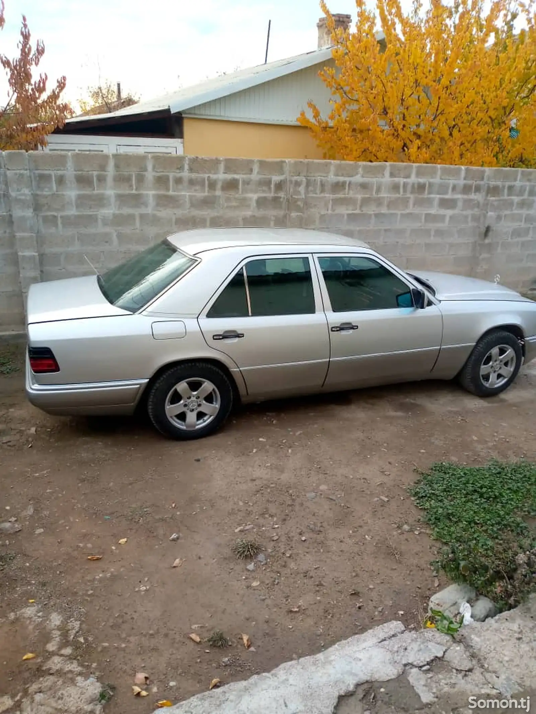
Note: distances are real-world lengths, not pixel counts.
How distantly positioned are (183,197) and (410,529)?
465 cm

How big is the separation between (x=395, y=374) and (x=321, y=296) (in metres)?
1.08

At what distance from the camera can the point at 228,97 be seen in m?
10.4

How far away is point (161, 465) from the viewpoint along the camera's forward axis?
4.21 metres

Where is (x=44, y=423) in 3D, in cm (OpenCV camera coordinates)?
(-190, 57, 480)

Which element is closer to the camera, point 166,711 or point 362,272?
point 166,711

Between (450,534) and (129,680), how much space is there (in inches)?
78.8

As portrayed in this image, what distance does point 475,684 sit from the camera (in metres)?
2.48

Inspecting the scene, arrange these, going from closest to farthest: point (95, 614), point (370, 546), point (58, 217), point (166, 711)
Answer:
point (166, 711)
point (95, 614)
point (370, 546)
point (58, 217)

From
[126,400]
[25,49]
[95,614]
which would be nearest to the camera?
[95,614]

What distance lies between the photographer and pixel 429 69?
30.6 ft

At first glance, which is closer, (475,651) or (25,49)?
(475,651)

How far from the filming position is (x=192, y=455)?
172 inches

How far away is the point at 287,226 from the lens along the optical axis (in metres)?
7.21

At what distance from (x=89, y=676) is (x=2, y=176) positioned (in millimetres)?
5144

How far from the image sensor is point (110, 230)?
6.46 metres

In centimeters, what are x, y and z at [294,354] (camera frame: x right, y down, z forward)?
(22, -2, 467)

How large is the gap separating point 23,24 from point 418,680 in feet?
28.6

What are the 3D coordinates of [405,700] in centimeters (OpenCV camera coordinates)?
(58, 145, 238)

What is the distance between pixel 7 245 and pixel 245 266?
3.13m

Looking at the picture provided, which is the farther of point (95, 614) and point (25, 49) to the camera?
point (25, 49)

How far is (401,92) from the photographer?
942 centimetres

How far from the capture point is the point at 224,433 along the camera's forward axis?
15.5ft
